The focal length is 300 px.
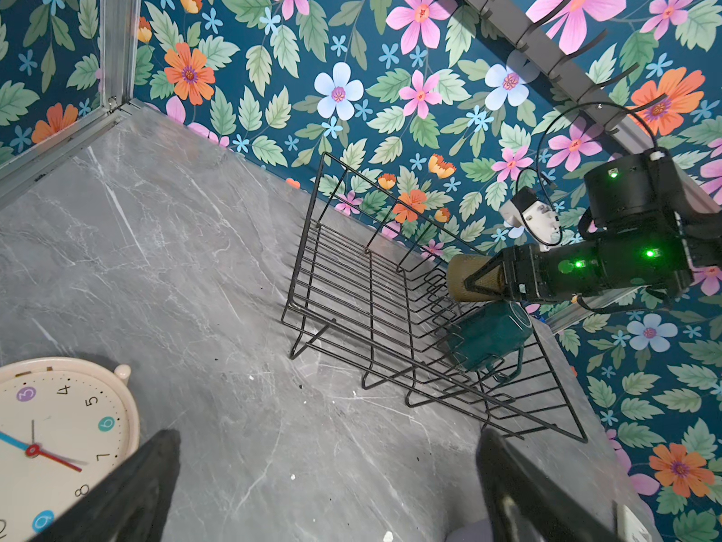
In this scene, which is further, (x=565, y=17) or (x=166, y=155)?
(x=565, y=17)

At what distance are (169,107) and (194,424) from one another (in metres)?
0.549

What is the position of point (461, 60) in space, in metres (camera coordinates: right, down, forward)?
(0.166, -0.333, 0.535)

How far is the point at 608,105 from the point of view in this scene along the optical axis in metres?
0.550

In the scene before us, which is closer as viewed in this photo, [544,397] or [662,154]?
[662,154]

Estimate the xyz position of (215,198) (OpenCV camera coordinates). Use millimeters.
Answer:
(-237, -109, 466)

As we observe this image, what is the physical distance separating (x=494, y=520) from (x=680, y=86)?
2.549 feet

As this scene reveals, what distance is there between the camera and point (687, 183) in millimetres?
331

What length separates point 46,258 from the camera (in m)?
0.279

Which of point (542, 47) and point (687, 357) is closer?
point (542, 47)

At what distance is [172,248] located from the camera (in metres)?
0.370

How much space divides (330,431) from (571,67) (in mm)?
618

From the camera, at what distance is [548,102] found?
1.933 feet

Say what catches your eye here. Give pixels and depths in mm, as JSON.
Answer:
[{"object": "cream clock", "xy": [7, 450], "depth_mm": 176}]

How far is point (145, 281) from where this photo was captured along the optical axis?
0.325 m

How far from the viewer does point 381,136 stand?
0.607 m

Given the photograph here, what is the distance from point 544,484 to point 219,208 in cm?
49.0

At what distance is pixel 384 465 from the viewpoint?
365 millimetres
